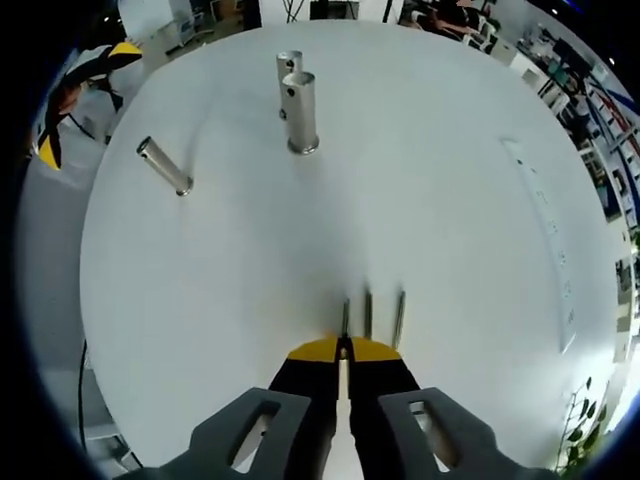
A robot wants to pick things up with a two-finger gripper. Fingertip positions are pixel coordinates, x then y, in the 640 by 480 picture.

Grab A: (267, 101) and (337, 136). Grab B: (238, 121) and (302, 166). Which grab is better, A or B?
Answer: A

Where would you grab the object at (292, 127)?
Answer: [[267, 118], [330, 111]]

